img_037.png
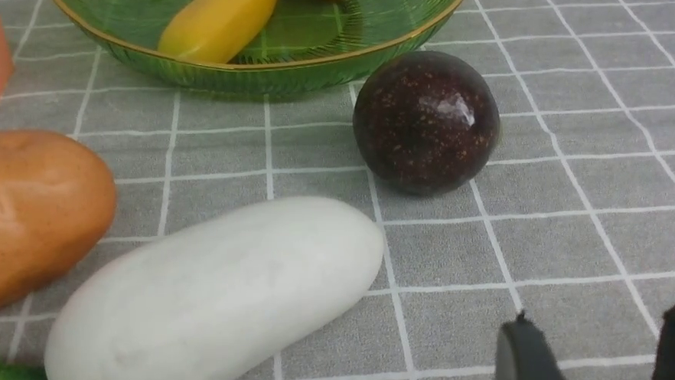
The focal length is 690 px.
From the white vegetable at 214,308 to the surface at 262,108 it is 176 mm.
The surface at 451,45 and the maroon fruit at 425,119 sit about 150 mm from each other.
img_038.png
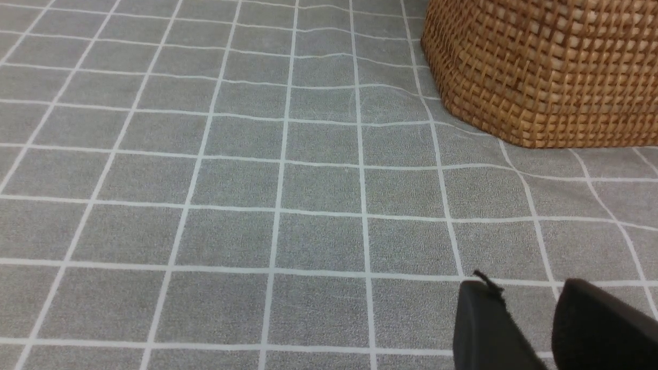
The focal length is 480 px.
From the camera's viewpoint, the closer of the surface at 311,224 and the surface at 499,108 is the surface at 311,224.
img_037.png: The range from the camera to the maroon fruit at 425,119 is 294 mm.
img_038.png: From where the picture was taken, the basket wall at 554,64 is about 281 mm away.
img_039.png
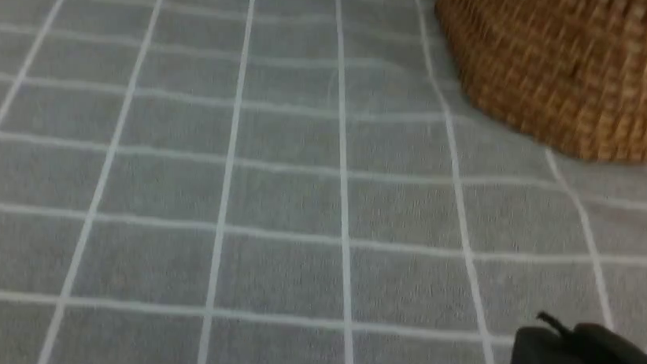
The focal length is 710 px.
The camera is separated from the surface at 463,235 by 282 mm.
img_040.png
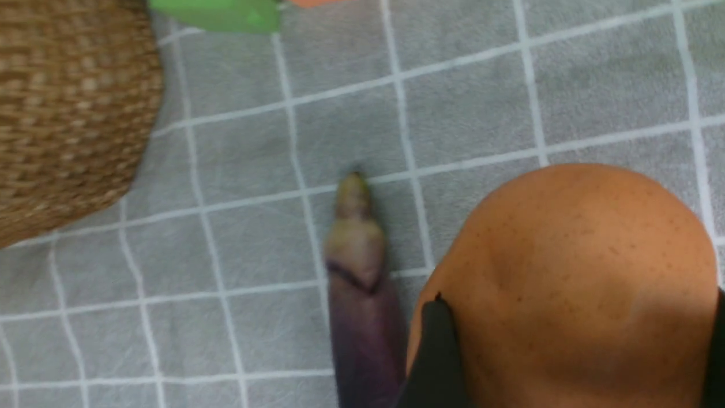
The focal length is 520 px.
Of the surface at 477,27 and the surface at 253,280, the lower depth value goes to the surface at 477,27.
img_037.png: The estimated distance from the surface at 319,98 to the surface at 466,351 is 176 mm.
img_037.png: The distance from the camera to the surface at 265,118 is 370 mm.
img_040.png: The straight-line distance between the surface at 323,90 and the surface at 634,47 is 122 mm.
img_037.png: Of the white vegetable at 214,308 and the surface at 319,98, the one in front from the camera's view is the white vegetable at 214,308.
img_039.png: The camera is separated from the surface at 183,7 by 372 mm.
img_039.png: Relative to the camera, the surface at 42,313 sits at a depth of 224 mm.
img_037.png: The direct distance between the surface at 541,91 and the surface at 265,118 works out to 155 mm.
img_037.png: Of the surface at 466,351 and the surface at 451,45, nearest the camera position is the surface at 466,351.
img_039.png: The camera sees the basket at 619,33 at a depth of 295 mm.
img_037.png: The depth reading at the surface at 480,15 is 458 mm.
